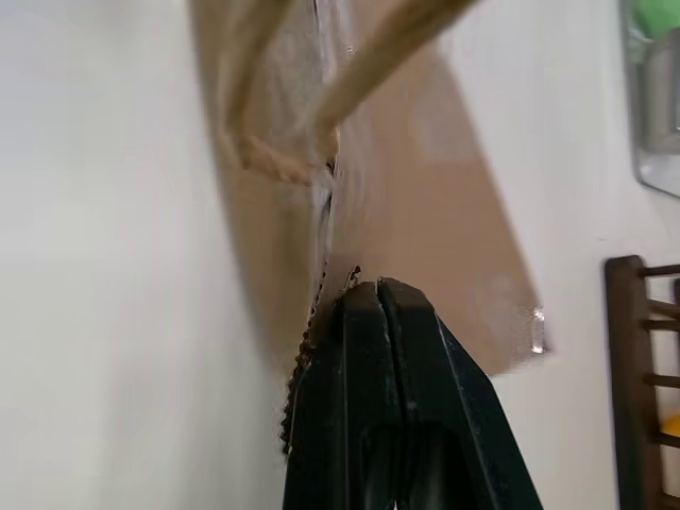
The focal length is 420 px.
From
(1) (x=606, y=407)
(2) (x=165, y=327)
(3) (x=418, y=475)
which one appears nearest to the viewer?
(3) (x=418, y=475)

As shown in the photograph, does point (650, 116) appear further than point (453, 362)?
Yes

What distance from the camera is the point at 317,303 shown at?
0.291 feet

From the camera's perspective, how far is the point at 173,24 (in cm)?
17.7

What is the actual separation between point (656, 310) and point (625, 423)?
9.7cm

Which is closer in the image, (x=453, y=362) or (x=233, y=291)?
(x=453, y=362)

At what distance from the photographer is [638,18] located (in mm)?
387

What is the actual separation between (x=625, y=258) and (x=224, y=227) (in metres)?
0.30

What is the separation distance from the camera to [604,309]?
0.31 m

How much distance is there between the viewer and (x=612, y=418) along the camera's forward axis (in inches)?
11.50

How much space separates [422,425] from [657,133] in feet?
1.38

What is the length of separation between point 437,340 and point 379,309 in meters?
0.01

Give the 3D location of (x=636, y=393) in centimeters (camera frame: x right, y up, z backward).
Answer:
(20.7, -9.5, -28.3)

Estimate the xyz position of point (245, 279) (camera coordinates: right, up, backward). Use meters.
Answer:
(-0.037, -0.011, -0.177)

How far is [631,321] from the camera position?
291 mm

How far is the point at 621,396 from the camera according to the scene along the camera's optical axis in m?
0.29

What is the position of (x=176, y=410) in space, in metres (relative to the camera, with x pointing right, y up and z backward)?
(-0.060, -0.060, -0.159)

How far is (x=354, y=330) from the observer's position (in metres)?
0.07

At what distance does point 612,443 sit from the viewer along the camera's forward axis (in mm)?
289

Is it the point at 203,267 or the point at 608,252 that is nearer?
the point at 203,267

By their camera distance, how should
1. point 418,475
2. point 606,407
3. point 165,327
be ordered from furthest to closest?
point 606,407 > point 165,327 > point 418,475

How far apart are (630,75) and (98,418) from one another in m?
0.47

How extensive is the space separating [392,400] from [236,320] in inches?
4.88
